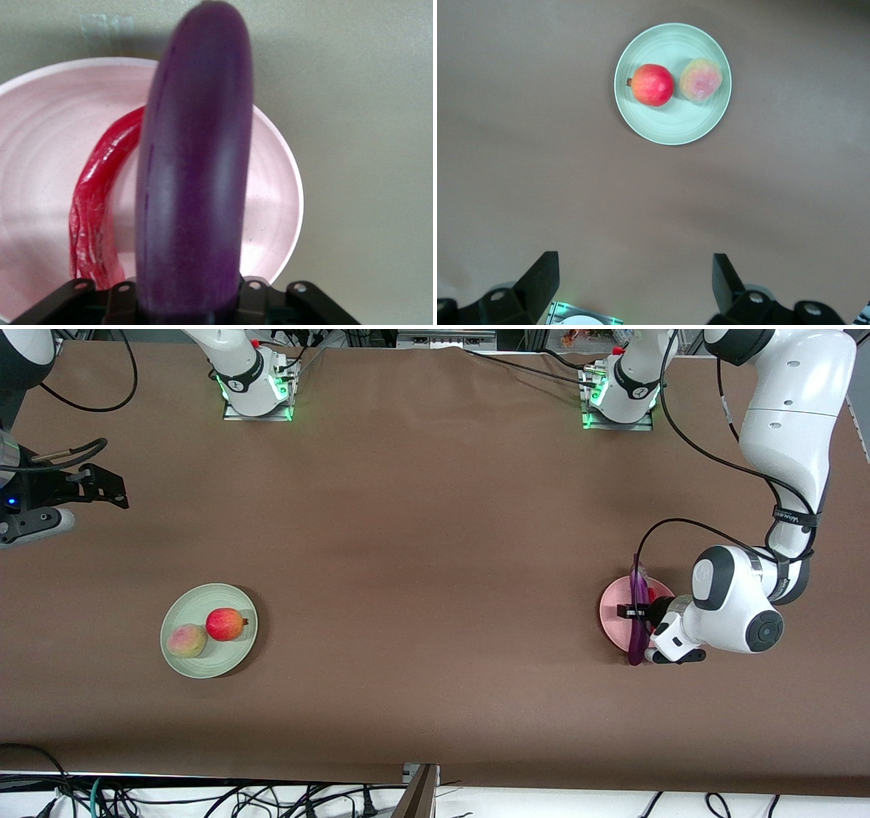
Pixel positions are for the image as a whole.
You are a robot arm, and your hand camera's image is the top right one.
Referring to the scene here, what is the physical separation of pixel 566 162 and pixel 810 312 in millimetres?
543

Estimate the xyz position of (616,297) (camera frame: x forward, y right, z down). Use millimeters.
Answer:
(666, -99, 343)

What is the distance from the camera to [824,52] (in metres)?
0.51

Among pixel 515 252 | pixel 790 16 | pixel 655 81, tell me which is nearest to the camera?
pixel 655 81

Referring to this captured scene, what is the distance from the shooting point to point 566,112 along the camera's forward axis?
1.779 ft

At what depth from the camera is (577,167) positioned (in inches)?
22.62

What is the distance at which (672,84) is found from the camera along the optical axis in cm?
46.1

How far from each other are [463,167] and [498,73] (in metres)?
0.23

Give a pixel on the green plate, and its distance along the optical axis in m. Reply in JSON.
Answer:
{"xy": [670, 129], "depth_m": 0.543}

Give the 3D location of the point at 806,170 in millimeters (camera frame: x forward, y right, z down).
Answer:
(572, 333, 15)

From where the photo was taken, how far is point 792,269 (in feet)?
2.09

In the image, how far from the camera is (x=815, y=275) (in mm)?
643

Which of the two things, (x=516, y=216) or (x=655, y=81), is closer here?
(x=655, y=81)

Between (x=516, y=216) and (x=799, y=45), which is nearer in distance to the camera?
(x=799, y=45)

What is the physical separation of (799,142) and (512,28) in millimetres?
624

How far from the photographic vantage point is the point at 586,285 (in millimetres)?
657

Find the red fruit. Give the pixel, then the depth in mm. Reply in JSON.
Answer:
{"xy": [653, 84], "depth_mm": 446}

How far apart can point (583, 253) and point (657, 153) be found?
1.004 feet

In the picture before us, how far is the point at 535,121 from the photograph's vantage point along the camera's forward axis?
54.8 cm
